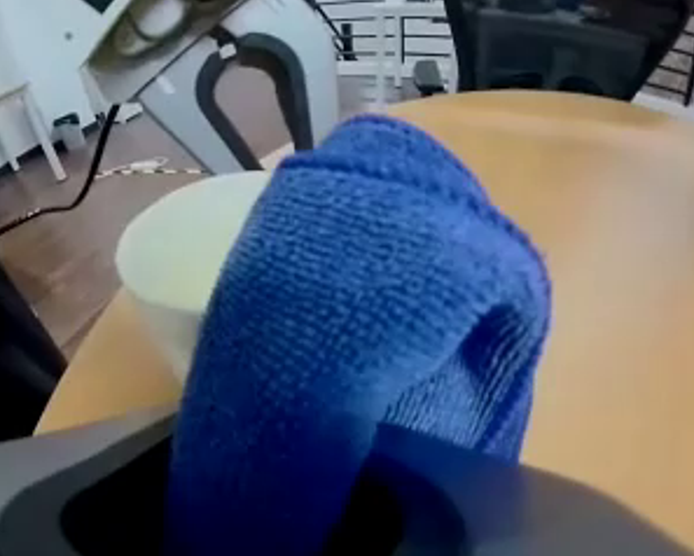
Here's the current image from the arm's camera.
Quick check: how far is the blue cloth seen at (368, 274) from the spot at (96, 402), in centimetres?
Roughly 18.3 cm in a straight line.

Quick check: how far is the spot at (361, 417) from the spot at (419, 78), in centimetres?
Roughly 115.0 cm in a straight line.

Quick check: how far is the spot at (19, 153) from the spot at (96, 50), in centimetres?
Roughly 357.8 cm in a straight line.

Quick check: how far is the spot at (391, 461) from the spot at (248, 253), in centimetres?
Roughly 5.5 cm in a straight line.

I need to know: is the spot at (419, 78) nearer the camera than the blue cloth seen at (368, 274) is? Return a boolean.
false

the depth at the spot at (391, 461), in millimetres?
Estimated at 77 mm.

